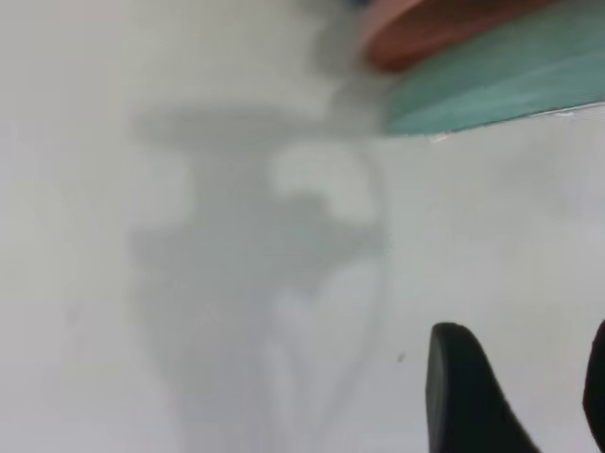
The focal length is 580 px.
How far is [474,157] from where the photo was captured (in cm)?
39.6

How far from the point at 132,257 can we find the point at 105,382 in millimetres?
89

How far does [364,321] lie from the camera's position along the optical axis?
402mm

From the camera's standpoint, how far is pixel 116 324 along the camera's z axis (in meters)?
0.392

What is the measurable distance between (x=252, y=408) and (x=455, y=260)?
17.4 cm

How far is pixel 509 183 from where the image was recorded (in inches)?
15.72

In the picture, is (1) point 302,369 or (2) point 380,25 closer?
(2) point 380,25

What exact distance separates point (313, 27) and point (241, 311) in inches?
7.70

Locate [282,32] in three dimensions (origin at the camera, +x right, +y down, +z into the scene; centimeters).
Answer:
(-1.7, -13.1, 37.9)

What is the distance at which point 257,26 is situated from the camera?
0.377 m

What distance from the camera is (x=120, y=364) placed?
39.5cm

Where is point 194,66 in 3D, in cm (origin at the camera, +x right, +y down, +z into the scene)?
(-7.4, -10.8, 37.7)

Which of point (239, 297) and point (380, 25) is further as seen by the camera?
point (239, 297)

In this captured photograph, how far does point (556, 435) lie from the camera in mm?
420

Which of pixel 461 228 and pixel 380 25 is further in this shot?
pixel 461 228

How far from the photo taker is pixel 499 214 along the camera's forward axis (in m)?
0.401

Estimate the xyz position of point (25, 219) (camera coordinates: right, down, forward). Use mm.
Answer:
(-184, -9, 380)

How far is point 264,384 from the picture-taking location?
0.403 meters

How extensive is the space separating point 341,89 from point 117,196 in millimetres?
164

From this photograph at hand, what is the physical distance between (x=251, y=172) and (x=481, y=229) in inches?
6.40

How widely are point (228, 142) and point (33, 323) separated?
17.7 cm
